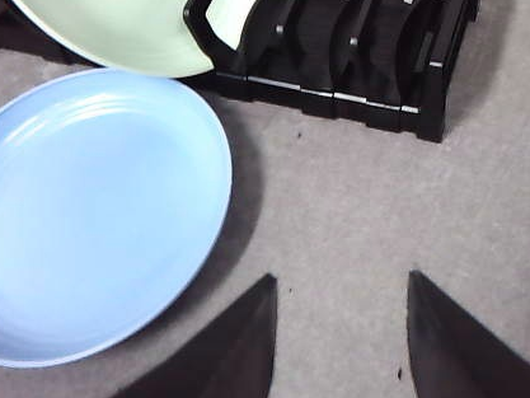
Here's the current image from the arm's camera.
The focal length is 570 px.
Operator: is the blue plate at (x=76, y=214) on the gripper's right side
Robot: no
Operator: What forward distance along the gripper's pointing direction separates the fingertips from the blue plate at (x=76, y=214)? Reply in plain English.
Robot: Along where the gripper points, the separation between its tips and the blue plate at (x=76, y=214) is 0.225 metres.
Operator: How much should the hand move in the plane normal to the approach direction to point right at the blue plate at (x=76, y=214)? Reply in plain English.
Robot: To center the blue plate at (x=76, y=214) on the tool axis, the gripper moves 0.168 metres left and 0.096 metres down.
